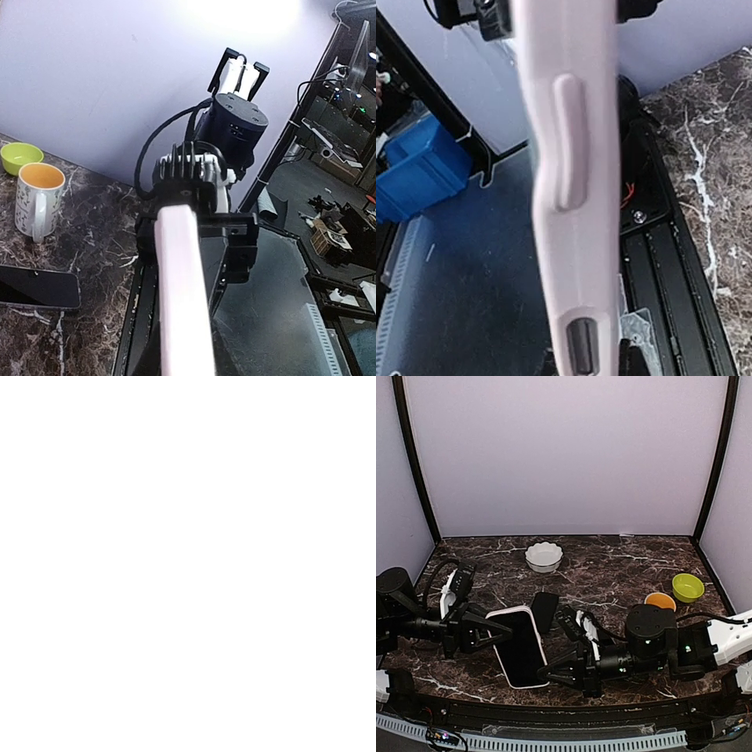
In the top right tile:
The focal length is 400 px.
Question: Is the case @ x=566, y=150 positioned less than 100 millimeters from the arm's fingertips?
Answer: yep

